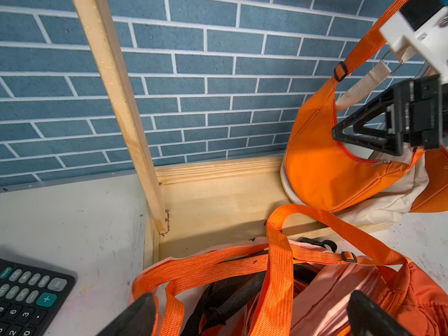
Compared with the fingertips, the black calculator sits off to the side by 350mm to the left.
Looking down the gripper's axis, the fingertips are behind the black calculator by 133mm.
